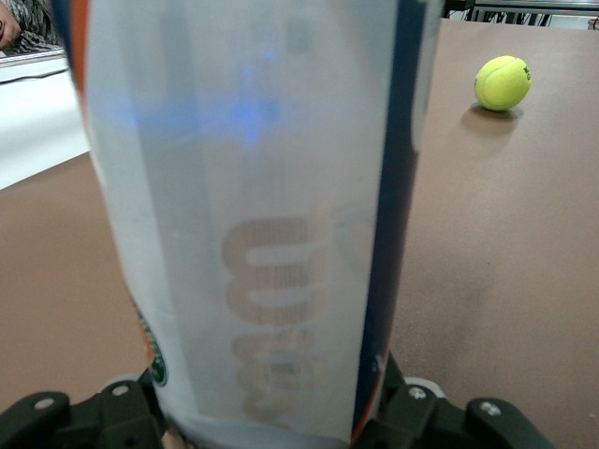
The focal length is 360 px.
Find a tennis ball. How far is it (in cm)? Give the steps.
Location: (502, 84)
Edges: (485, 65), (520, 100)
Apparent span = sqrt((520 - 485)^2 + (100 - 65)^2) = 49 px
True span ≈ 6.6 cm
Distance from the camera = focal length * true span / apparent span = 360 * 6.6 / 49 = 48.5 cm
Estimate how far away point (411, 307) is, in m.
0.244
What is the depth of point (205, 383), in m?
0.091
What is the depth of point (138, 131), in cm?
6.5
